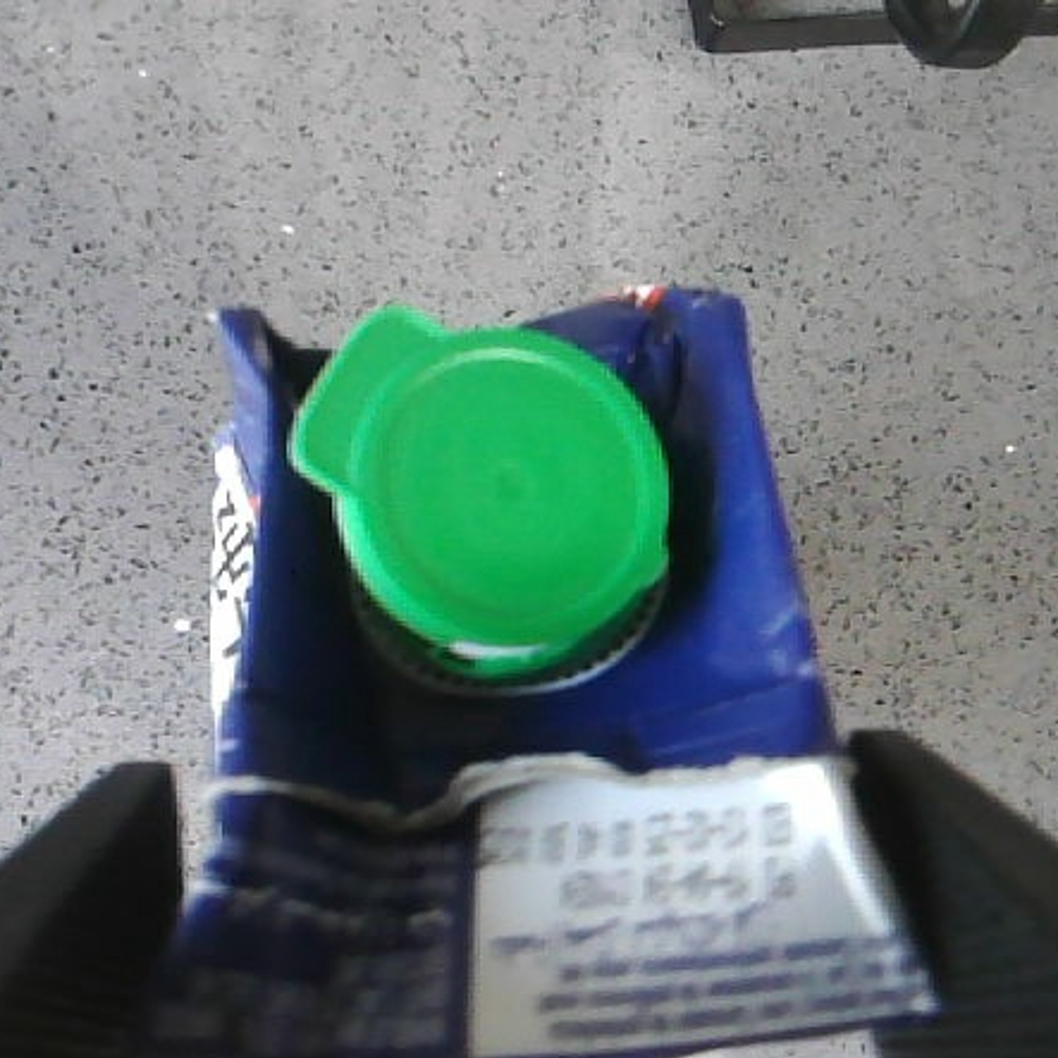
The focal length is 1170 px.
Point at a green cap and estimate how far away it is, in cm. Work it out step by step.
Position in the image: (486, 500)
Endpoints: (342, 344), (636, 624)
Size in pixels = √((636 - 342)² + (624 - 344)²) = 406 px
Real size ≈ 3.8 cm
Distance = focal length · real size / size in pixels = 1170 · 3.8 / 406 = 11.0 cm
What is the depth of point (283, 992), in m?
0.10
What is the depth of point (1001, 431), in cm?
33.5
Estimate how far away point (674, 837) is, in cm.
10.2
